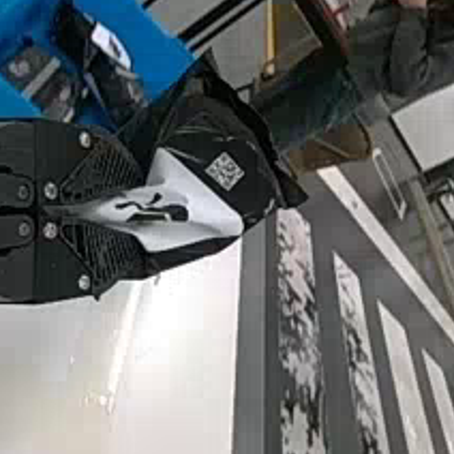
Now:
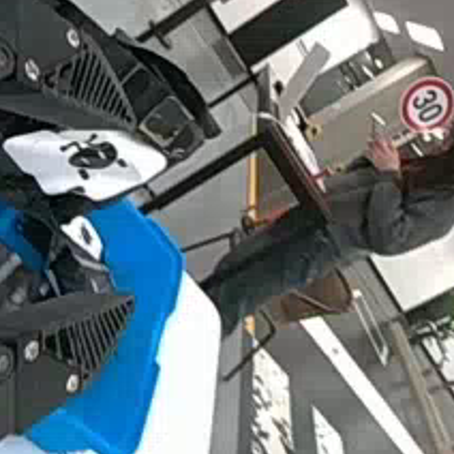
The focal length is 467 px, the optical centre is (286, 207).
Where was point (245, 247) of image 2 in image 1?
[265, 92]
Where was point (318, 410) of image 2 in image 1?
[337, 254]
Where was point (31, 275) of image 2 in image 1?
[71, 77]
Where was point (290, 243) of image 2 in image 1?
[310, 85]
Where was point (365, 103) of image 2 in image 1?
out of view
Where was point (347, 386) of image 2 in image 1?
[366, 236]
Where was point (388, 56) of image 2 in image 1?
out of view
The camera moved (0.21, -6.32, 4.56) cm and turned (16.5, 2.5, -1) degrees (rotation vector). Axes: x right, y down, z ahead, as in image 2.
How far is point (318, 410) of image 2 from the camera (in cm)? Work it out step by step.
Same point in image 1: (337, 254)
Lens distortion: small
With the camera's turn undone = (337, 254) rotated by (-16.5, -2.5, 1) degrees = (317, 398)
Disparity in y = 398 − 410 = -12 px
Pixels from centre = 398 − 207 = 191 px
Depth = (focal length × move down − pixels from centre × move ahead) ÷ disparity = (467 × (-6.32) − 191 × 4.56) ÷ (-12) = (-2951.44 − 870.96) ÷ (-12) = -3822.4 ÷ (-12) = 318.5 cm
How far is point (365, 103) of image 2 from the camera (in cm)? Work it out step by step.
Same point in image 1: out of view, so can't triangulate
Depth by eye ≈ 565.7 cm
